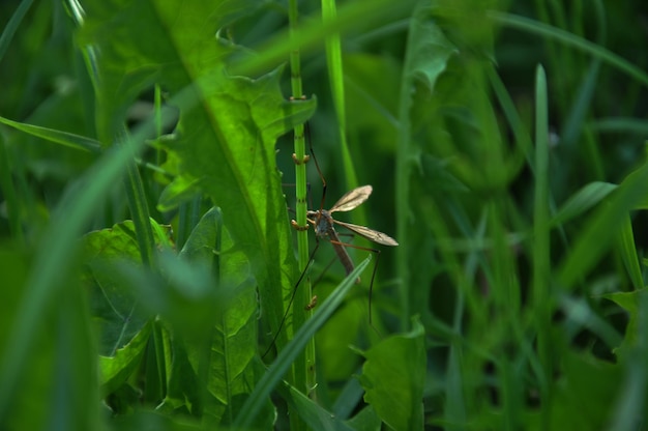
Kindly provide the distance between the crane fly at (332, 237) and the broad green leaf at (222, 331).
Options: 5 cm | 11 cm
5 cm
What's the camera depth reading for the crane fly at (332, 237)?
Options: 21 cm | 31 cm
31 cm
